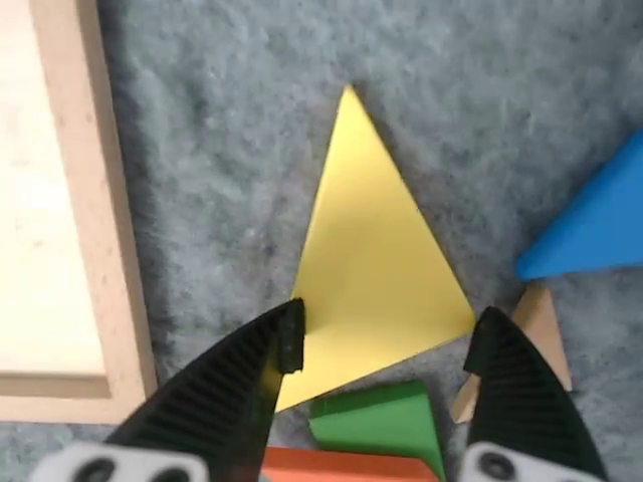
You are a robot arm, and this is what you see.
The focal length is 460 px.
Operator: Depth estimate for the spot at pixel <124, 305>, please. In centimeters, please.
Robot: Maybe 11.7 centimeters.
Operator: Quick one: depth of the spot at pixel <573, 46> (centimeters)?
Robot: Estimated at 10.0 centimeters.
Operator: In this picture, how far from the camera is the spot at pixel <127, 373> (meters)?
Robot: Looks like 0.126 meters.
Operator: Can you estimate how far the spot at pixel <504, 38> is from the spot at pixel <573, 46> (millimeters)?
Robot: I get 15 millimeters.
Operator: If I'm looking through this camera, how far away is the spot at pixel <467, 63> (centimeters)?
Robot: Roughly 10.2 centimeters from the viewpoint.
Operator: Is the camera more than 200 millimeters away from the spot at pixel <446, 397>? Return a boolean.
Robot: False
